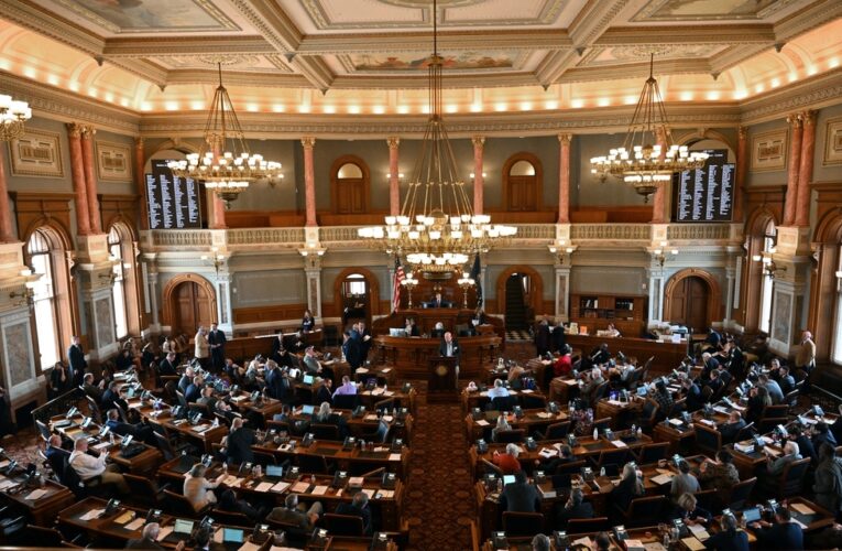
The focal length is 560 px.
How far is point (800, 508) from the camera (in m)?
7.371
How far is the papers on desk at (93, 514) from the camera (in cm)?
748.4
